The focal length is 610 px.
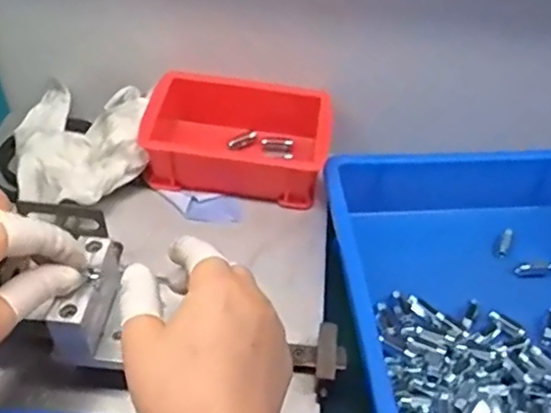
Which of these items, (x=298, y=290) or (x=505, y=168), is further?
(x=505, y=168)

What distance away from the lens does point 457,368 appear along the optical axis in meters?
0.419

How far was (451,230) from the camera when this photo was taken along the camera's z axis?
1.741ft

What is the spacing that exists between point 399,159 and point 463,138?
4.97 inches

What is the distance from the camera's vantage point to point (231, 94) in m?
0.537

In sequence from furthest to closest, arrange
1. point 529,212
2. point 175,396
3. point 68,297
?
point 529,212
point 68,297
point 175,396

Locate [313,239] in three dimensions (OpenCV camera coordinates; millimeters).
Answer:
(31, 27, 490)

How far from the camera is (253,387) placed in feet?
0.906

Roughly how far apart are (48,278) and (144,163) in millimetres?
176

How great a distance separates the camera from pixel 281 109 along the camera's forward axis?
53.6cm

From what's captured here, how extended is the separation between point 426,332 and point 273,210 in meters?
0.155

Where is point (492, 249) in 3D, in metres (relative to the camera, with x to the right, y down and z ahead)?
(0.183, 0.036, 0.513)

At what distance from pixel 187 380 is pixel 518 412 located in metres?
0.245

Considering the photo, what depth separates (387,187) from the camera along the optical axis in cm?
52.6

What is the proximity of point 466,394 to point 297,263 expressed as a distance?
0.496 ft

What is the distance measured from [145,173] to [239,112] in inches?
3.90

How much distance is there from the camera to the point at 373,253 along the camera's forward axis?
0.521 meters

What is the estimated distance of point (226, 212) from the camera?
50.1cm

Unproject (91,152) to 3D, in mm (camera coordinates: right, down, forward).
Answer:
(-153, -44, 510)

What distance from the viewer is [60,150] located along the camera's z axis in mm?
512

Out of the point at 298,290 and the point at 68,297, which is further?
the point at 298,290

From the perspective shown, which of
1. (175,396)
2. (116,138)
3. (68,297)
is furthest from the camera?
(116,138)

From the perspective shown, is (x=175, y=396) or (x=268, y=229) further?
(x=268, y=229)
